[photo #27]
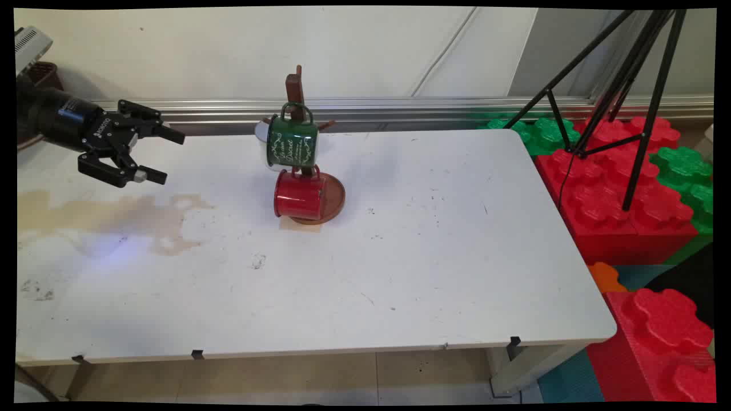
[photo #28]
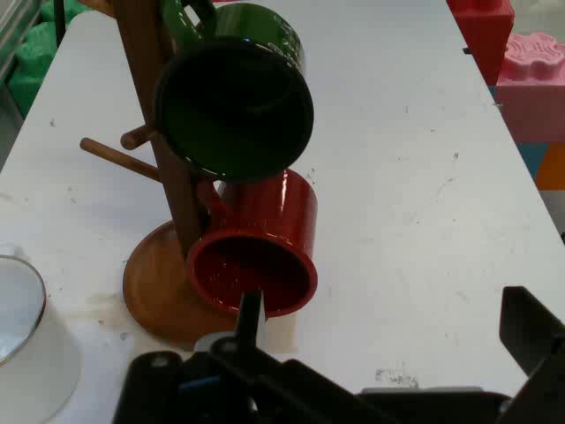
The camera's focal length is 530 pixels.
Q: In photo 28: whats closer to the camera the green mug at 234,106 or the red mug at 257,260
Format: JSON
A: {"estimate": "green mug"}
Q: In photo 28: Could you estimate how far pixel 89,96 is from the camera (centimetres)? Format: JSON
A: {"estimate_cm": 71.1}
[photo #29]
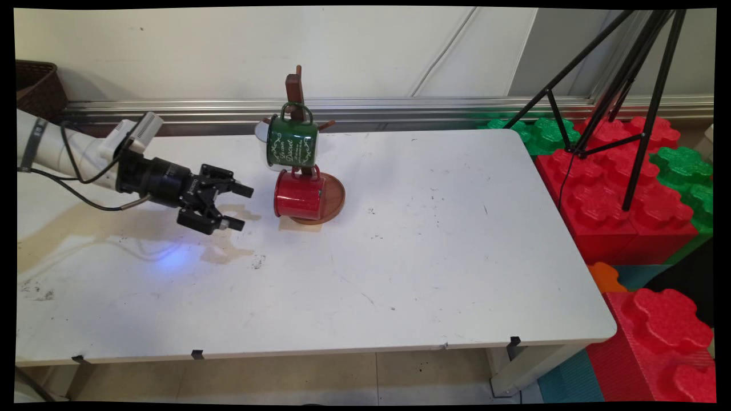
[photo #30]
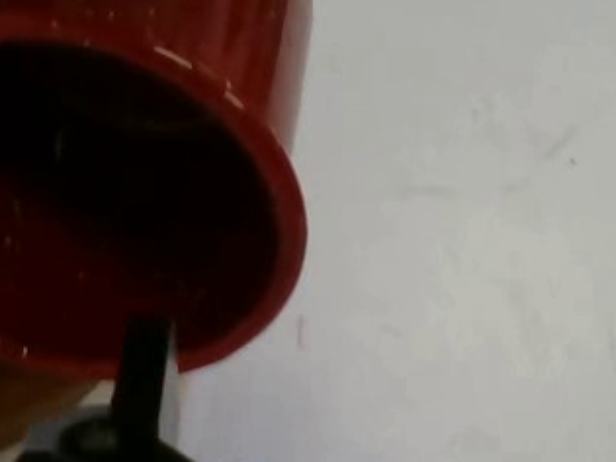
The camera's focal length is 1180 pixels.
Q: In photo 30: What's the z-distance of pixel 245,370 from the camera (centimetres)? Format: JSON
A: {"estimate_cm": 32.9}
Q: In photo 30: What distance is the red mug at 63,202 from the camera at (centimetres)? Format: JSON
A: {"estimate_cm": 30.2}
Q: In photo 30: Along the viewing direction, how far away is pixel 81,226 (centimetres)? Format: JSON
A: {"estimate_cm": 29.8}
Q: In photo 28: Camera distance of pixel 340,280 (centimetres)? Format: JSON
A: {"estimate_cm": 49.7}
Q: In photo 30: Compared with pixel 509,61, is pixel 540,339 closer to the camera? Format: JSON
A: {"estimate": true}
